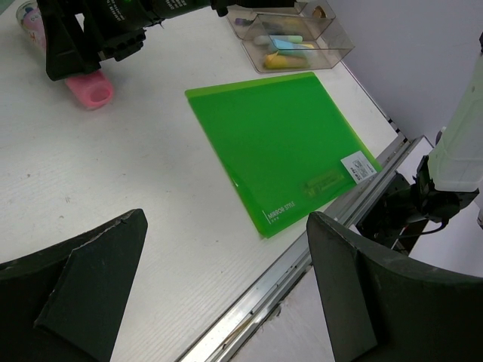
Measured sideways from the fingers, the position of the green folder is 8 centimetres to the right.
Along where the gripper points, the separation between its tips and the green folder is 29 centimetres.
